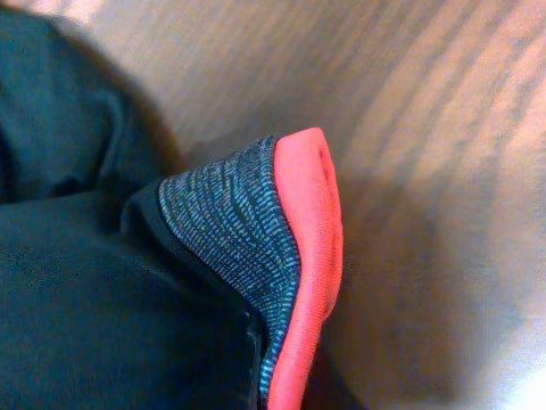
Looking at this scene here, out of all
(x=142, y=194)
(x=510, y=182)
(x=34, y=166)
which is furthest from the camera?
(x=34, y=166)

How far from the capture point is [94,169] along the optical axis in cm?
13.0

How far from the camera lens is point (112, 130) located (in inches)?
5.23

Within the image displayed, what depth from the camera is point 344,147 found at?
105mm

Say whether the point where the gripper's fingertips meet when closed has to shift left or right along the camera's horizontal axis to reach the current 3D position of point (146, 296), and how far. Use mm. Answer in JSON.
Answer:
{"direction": "left", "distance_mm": 38}

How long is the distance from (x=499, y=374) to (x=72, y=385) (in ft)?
0.369

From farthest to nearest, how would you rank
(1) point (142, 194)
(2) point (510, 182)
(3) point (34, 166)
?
(3) point (34, 166), (1) point (142, 194), (2) point (510, 182)

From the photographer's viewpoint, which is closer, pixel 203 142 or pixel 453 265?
pixel 453 265

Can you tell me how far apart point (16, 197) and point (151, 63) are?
0.234 feet

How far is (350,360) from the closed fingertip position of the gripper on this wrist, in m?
0.022

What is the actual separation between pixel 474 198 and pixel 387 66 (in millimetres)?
43

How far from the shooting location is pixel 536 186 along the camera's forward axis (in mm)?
86

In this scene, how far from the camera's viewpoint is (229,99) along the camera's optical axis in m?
0.121

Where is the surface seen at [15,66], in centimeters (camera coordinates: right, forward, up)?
(-10.8, 15.5, 5.8)

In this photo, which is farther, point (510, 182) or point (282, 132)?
point (282, 132)

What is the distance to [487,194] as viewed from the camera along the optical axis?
0.090 meters

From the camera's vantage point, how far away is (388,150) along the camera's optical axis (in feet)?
0.329

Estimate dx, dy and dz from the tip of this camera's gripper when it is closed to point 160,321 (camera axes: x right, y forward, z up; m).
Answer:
(-0.033, 0.012, 0.001)

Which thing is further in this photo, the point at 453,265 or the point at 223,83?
the point at 223,83

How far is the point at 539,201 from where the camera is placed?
86 mm

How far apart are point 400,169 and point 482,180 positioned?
0.020 meters

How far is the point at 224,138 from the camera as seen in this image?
0.120 m

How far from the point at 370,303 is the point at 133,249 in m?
0.071

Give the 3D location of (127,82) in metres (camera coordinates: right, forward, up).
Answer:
(-0.055, 0.139, 0.046)

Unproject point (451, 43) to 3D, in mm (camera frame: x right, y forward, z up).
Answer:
(47, 97, 43)

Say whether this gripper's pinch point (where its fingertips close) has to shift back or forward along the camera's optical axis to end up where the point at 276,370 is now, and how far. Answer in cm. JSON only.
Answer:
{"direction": "back", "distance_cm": 2.0}

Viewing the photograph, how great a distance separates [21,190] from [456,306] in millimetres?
151
